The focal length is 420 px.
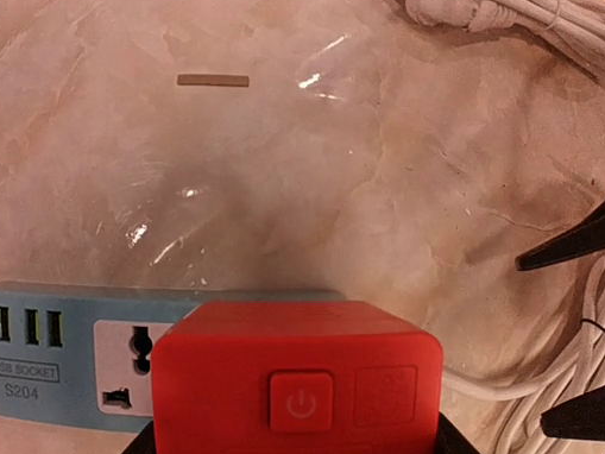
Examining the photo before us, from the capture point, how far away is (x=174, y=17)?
0.167 meters

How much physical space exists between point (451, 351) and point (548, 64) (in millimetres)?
171

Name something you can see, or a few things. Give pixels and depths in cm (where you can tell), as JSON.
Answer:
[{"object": "white cable", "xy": [523, 10]}, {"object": "red cube", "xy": [298, 403], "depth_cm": 7.4}, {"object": "teal strip", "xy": [49, 342]}]

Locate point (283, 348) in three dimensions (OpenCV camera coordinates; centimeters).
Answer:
(-0.3, 2.3, 7.6)

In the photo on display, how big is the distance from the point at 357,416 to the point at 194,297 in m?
0.093

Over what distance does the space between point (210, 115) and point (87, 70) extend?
0.061 metres

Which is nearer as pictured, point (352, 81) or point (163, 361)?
point (163, 361)

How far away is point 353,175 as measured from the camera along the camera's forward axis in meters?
0.179

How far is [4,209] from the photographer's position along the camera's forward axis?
0.490ft

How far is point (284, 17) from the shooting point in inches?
6.94

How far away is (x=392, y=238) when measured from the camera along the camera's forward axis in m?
0.181

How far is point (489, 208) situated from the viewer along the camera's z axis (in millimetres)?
191

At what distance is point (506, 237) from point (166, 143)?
164 mm

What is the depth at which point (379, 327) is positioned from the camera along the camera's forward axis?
0.280 feet

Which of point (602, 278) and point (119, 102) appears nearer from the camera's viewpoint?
point (119, 102)

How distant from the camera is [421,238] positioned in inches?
7.21

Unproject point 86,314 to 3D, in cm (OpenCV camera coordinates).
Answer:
(-7.6, 3.1, 13.3)

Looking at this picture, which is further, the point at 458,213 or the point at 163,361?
the point at 458,213
